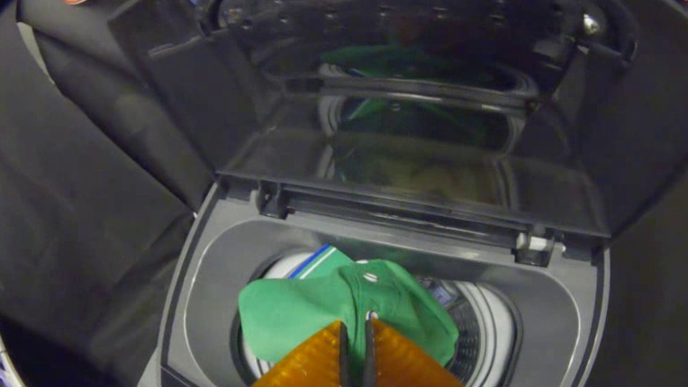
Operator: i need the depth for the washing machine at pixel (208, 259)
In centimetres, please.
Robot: 23.7 centimetres.
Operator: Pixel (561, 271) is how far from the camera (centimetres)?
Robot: 17.5 centimetres.
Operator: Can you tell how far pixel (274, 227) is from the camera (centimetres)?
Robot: 24.7 centimetres.
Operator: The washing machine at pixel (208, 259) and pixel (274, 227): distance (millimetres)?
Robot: 72 millimetres.
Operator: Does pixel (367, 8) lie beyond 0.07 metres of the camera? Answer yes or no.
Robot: Yes.
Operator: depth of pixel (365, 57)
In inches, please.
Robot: 4.9 inches.
